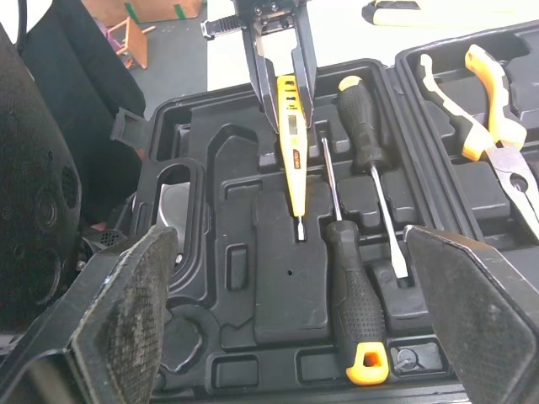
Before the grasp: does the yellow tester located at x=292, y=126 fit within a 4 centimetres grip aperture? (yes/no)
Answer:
Yes
